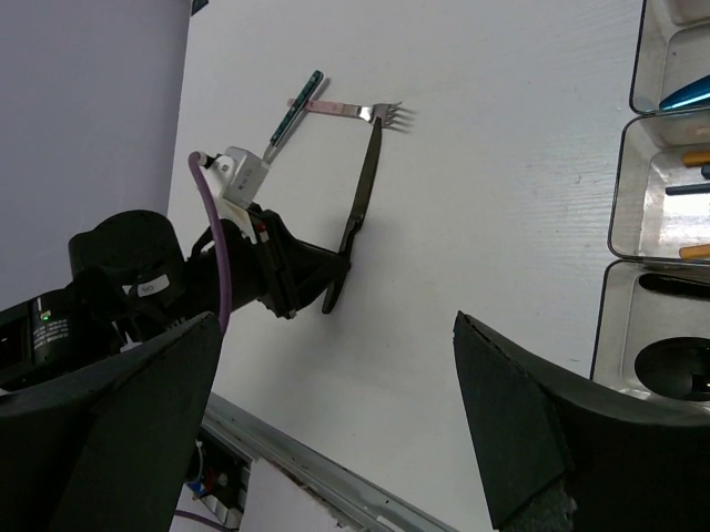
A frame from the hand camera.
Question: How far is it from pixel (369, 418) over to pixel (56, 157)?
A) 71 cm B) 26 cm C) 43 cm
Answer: A)

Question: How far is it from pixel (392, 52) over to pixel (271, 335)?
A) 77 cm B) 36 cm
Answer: B)

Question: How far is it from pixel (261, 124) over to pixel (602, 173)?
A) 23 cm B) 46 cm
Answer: B)

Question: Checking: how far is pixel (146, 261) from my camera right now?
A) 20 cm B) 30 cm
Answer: B)

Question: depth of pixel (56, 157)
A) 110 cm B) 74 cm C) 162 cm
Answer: B)

